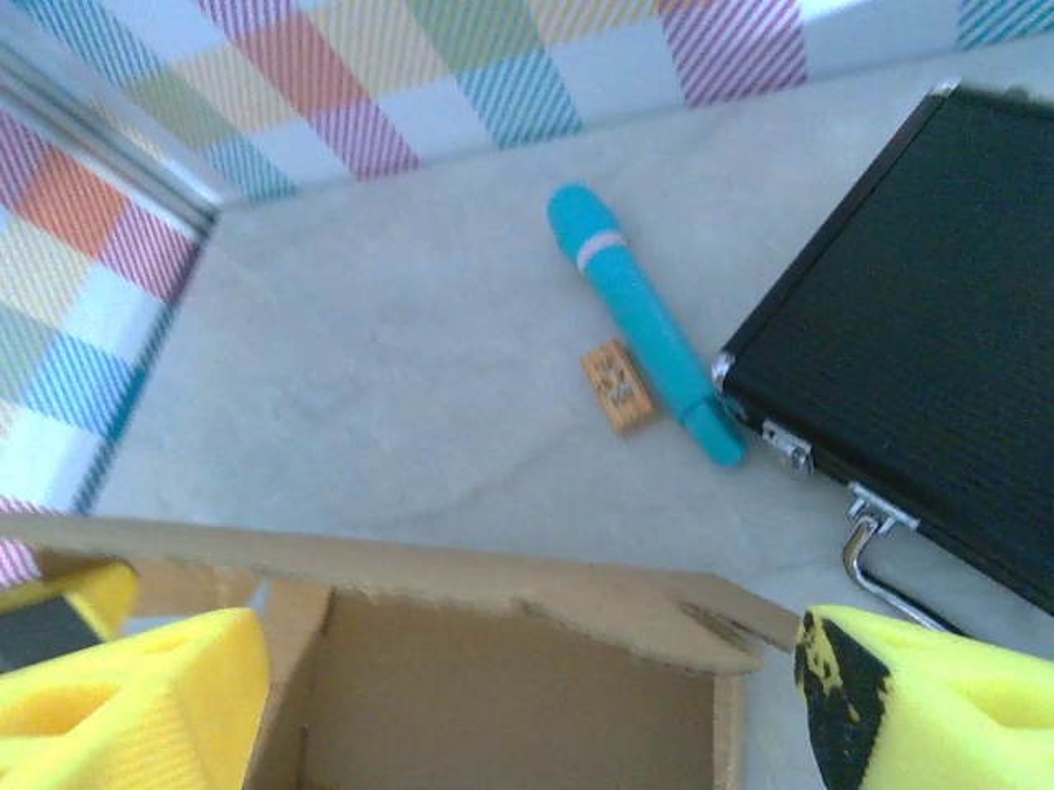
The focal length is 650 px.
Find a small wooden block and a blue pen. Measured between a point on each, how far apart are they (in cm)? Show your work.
Small wooden block: at (620, 390), depth ≈ 41.2 cm
Blue pen: at (583, 223), depth ≈ 44.6 cm
Offset across the image ≈ 11.8 cm
Depth offset = 44.6 - 41.2 = 3.4 cm
Straight-line distance = sqrt(offset across the image^2 + depth offset^2) = sqrt(11.8^2 + 3.4^2) = 12.3 cm
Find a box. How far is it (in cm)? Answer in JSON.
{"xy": [433, 667], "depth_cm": 40.6}
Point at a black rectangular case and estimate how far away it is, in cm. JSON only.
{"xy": [891, 362], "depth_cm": 29.3}
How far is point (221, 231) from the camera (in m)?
0.760
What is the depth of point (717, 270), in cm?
43.2
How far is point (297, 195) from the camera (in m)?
0.714
